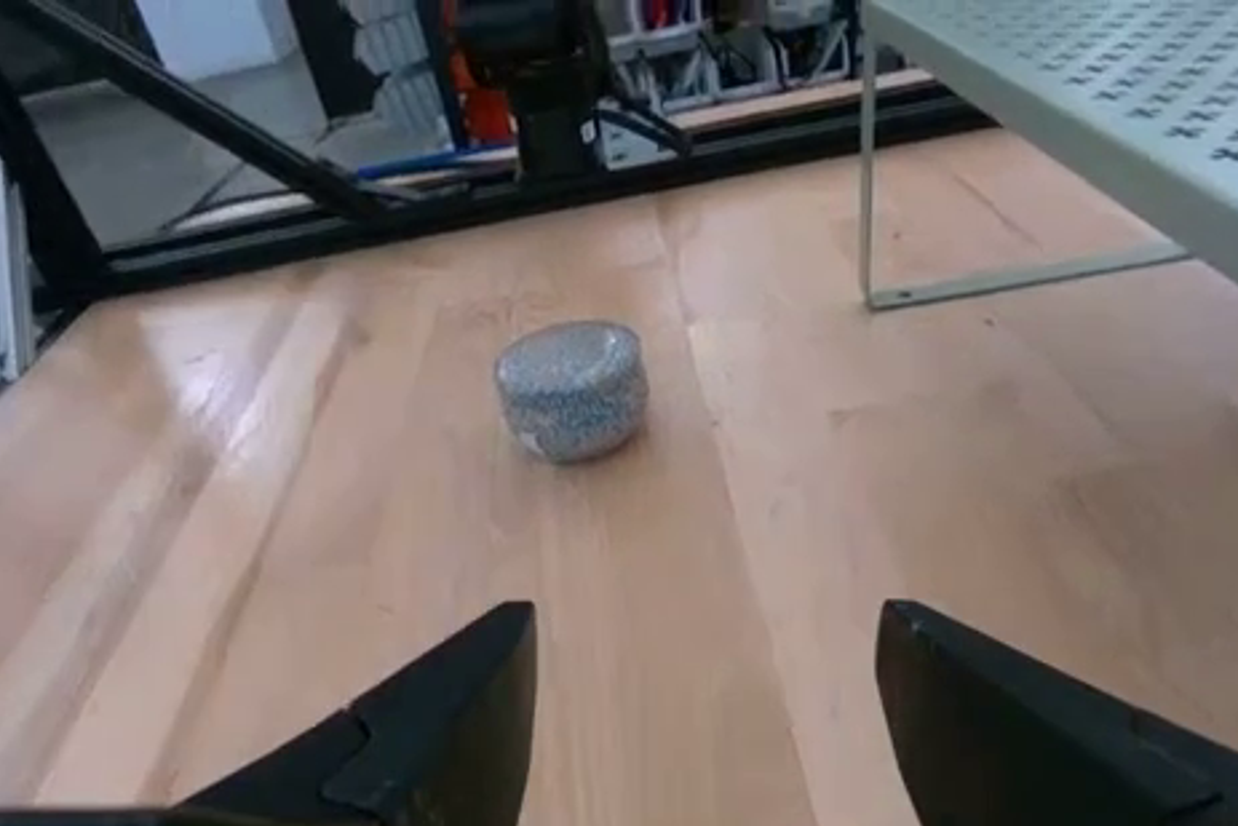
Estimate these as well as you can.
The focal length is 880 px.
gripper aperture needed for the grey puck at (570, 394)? approx. 0.057 meters
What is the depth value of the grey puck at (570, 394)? approx. 0.334 meters
